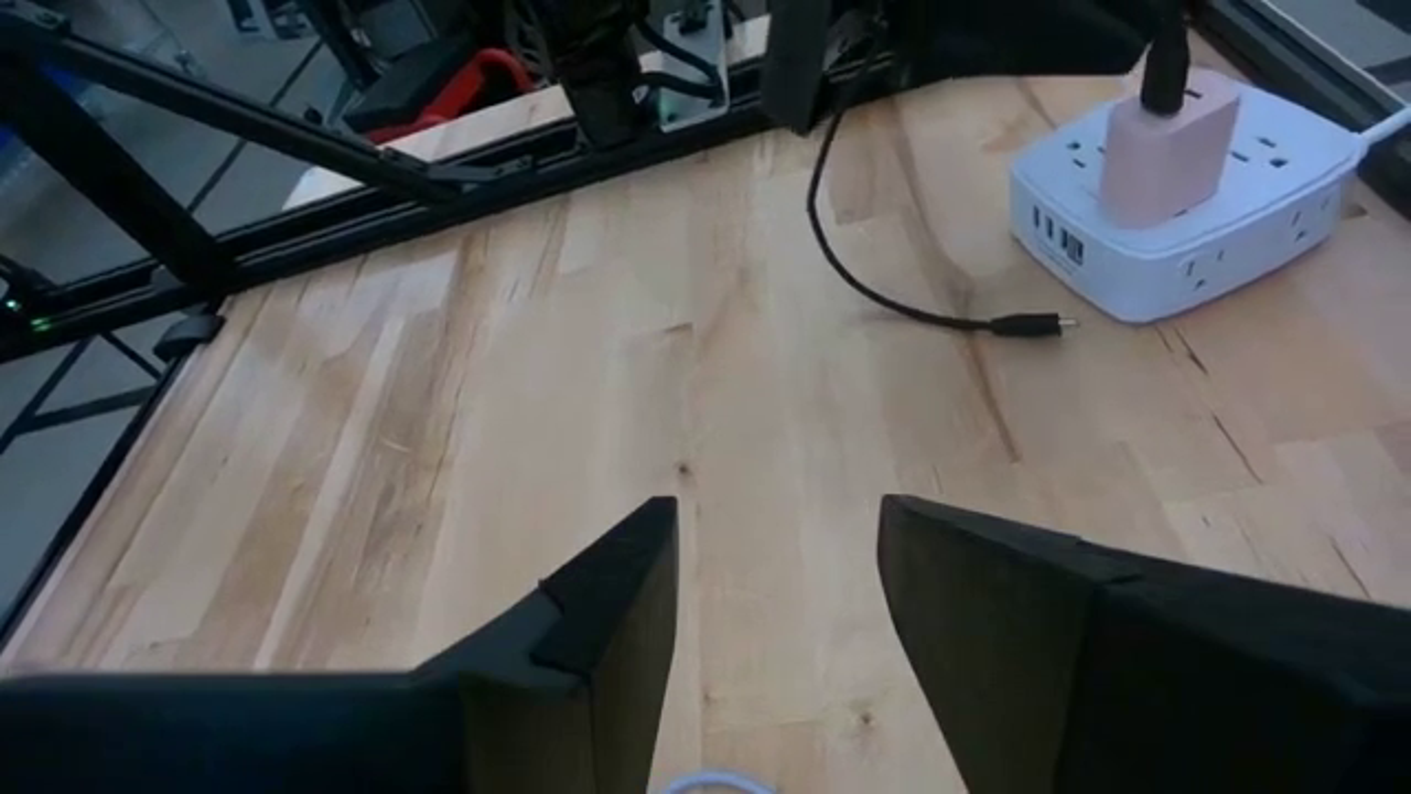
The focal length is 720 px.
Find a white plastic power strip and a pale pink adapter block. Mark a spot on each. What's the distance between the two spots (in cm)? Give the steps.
White plastic power strip: at (1149, 272), depth ≈ 28.0 cm
Pale pink adapter block: at (1169, 153), depth ≈ 26.2 cm
Gap across the image ≈ 4.1 cm
Depth gap = 28.0 - 26.2 = 1.8 cm
Distance = √(gap across the image² + depth gap²) = √(4.1² + 1.8²) = 4.5 cm
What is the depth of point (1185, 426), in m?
0.272
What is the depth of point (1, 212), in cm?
298.1
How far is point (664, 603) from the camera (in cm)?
8.9
